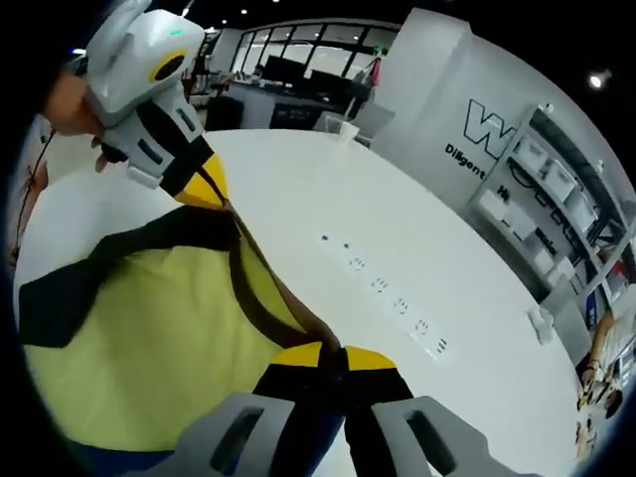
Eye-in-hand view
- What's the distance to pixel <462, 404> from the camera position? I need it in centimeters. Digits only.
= 17.4
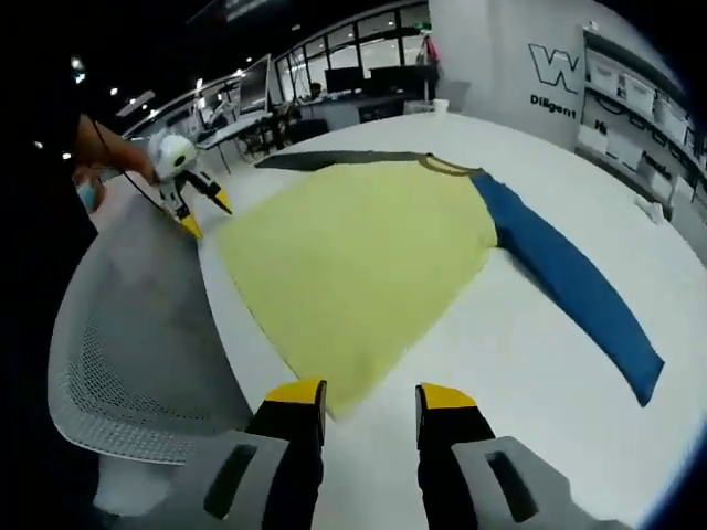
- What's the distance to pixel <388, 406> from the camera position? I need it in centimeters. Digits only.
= 15.0
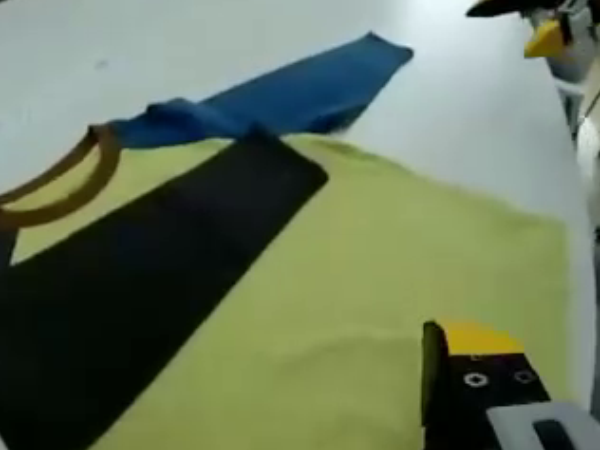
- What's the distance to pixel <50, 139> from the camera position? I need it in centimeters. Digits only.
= 32.9
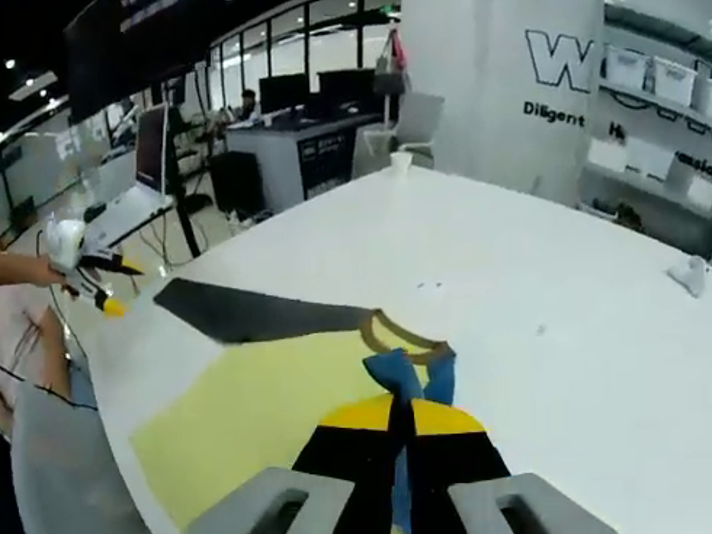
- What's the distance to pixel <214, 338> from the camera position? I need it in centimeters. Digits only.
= 47.2
